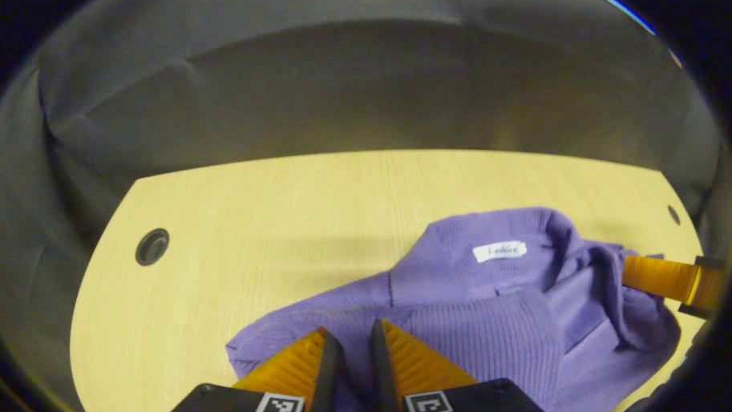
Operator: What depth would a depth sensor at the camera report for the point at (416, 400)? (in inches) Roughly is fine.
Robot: Its depth is about 2 in.
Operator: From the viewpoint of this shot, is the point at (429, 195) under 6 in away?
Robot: no
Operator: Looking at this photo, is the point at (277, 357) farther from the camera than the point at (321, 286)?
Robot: no
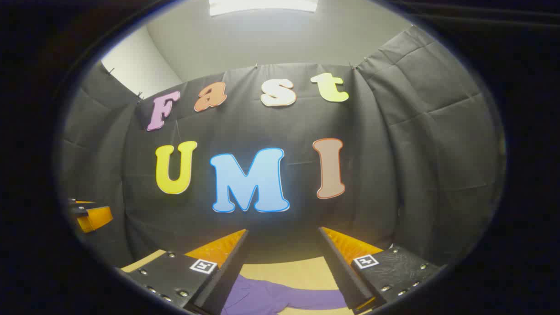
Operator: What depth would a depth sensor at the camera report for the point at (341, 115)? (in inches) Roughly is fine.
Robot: Its depth is about 26 in.
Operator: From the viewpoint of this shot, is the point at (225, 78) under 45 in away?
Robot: yes
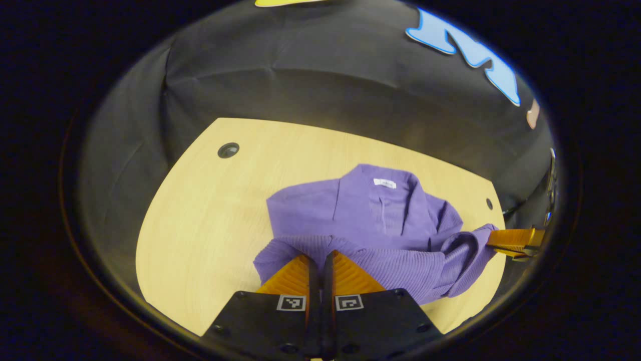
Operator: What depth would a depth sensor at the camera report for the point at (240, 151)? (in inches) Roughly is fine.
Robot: Its depth is about 14 in.
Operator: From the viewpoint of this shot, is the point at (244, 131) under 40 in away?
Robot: yes
